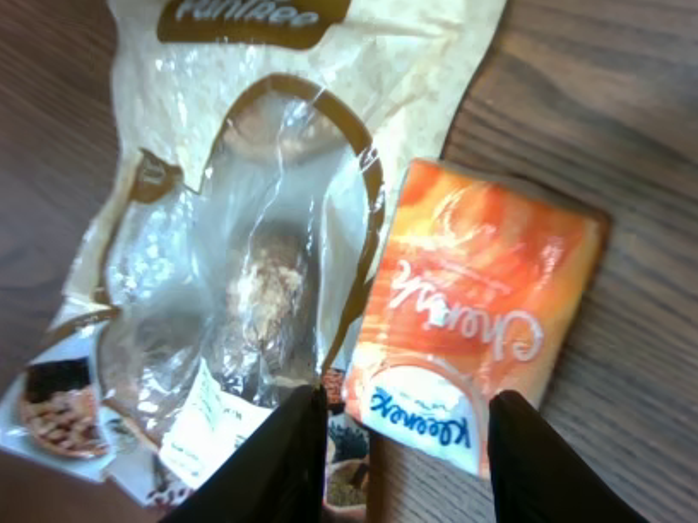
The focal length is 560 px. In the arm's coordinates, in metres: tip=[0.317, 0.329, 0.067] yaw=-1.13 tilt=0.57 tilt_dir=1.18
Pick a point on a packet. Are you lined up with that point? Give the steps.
Packet: at (491, 252)
Where the gripper would land: (490, 347)
Offset right in the image ~ -0.001 m
Offset up in the image ~ 0.025 m
Image right, in the arm's axes = (cos(yaw), sin(yaw)) = (cos(-1.13), sin(-1.13)) = (0.427, -0.904)
Image up, in the arm's axes = (-sin(yaw), cos(yaw)) = (0.904, 0.427)
Move = offset right * image right + offset up * image up = -0.001 * (0.427, -0.904) + 0.025 * (0.904, 0.427) = (0.022, 0.012) m
Target = tip + move = (0.317, 0.329) + (0.022, 0.012) = (0.339, 0.341) m
Distance to move = sqrt(0.022**2 + 0.012**2) = 0.025 m
Lined up (within 0.02 m)? 0.025 >= 0.02, so no
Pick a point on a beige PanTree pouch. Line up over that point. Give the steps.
Beige PanTree pouch: at (308, 16)
Where the gripper would land: (490, 347)
Offset right in the image ~ -0.056 m
Offset up in the image ~ 0.092 m
Image right, in the arm's axes = (cos(yaw), sin(yaw)) = (cos(-1.13), sin(-1.13)) = (0.427, -0.904)
Image up, in the arm's axes = (-sin(yaw), cos(yaw)) = (0.904, 0.427)
Move = offset right * image right + offset up * image up = -0.056 * (0.427, -0.904) + 0.092 * (0.904, 0.427) = (0.059, 0.090) m
Target = tip + move = (0.317, 0.329) + (0.059, 0.090) = (0.376, 0.419) m
Distance to move = sqrt(0.059**2 + 0.090**2) = 0.108 m
Lined up before moving (within 0.02 m)? 0.108 >= 0.02, so no
